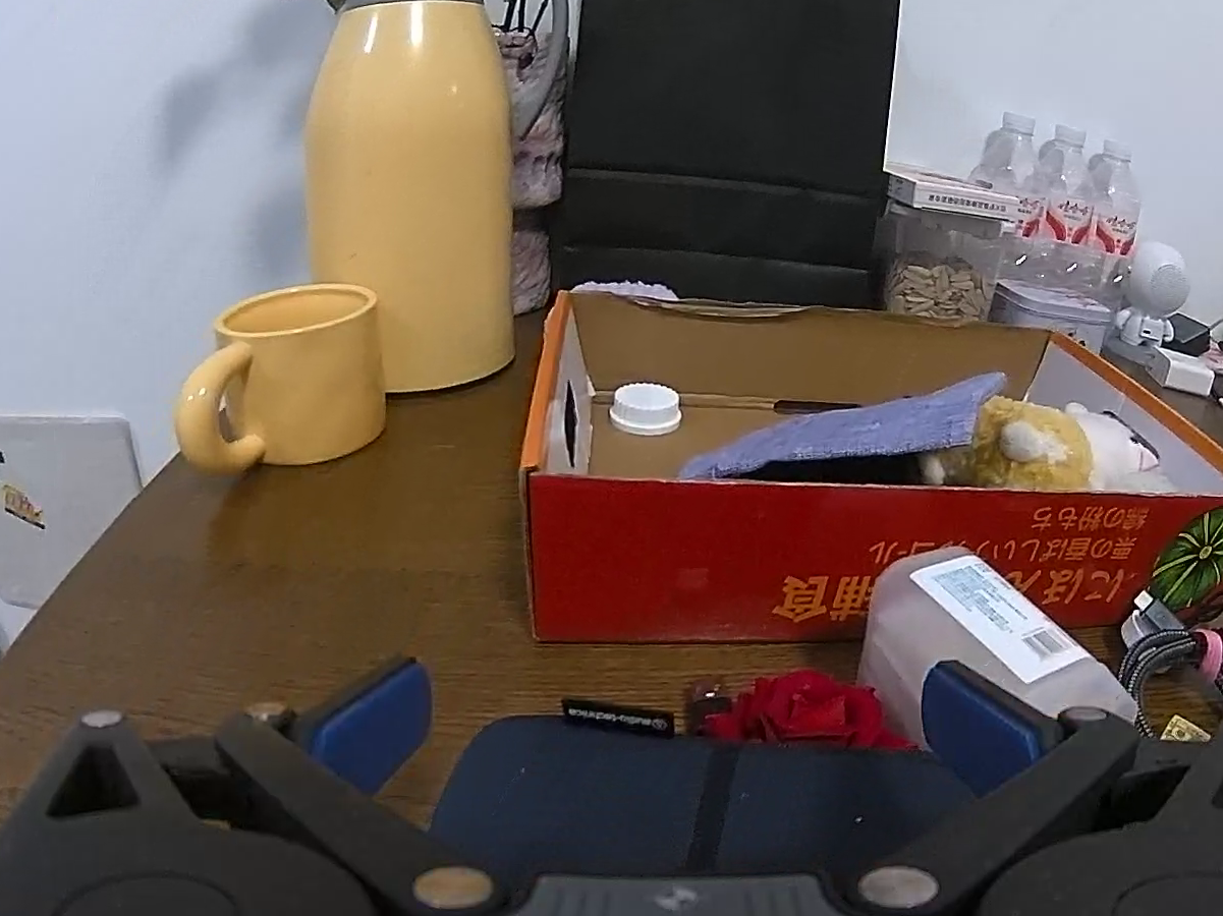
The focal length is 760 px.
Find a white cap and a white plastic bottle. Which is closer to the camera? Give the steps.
White cap: pixel (645, 407), depth ≈ 42.3 cm
White plastic bottle: pixel (984, 639), depth ≈ 18.8 cm
Compare the depths: 18.8 < 42.3
Closer to the camera: white plastic bottle
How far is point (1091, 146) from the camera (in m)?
0.650
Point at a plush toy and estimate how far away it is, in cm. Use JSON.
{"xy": [1055, 451], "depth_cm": 31.7}
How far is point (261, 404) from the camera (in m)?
0.350
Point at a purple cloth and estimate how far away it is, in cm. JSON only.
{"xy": [862, 431], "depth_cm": 33.3}
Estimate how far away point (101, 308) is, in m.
0.674
